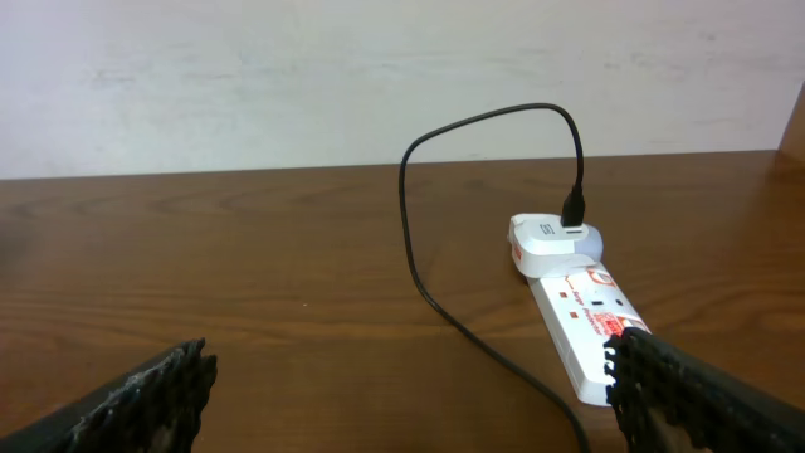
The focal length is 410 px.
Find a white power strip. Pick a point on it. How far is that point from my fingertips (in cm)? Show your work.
Where the fingertips would meet: pixel (397, 374), depth ~ 9.5 cm
White power strip: pixel (585, 307), depth ~ 29.7 cm
Ahead = object depth - fingertip depth = 29.7 - 9.5 = 20.2 cm
Right of the fingertips ~ 13.7 cm
Down from the fingertips ~ 2.6 cm
Distance = sqrt(ahead**2 + right**2 + down**2) = sqrt(20.2**2 + 13.7**2 + 2.6**2) = 24.5 cm
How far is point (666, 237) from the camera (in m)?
0.418
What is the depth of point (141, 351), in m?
0.321
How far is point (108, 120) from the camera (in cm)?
58.4
